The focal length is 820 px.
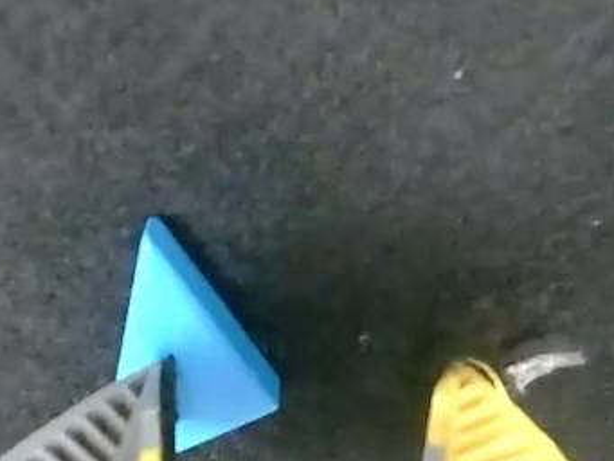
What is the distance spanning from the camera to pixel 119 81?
10.3 cm

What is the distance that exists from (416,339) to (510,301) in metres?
0.01

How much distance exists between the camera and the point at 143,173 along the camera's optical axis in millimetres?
110

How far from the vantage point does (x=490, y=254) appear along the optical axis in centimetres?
11.8

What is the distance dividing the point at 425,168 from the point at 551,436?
0.05 meters

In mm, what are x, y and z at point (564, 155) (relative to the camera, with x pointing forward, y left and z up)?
(110, -33, 9)

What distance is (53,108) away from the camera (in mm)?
105

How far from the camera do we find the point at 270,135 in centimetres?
10.8

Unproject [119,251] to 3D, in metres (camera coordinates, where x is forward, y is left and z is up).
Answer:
(0.117, 0.027, -0.003)

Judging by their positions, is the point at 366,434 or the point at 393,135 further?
the point at 366,434

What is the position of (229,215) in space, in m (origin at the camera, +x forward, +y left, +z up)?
(0.114, 0.011, 0.002)

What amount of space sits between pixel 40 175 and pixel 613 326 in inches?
3.34

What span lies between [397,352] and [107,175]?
52 millimetres

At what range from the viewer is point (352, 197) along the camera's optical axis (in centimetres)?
11.3

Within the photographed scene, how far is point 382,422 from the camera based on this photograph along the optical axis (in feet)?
0.44

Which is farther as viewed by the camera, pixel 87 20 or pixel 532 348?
pixel 532 348

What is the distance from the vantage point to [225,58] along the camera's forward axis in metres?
0.10

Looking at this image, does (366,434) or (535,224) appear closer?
(535,224)

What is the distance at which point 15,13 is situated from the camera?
9.8 cm

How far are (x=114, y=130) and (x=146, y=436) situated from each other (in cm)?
4.1

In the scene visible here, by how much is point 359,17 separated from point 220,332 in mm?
48
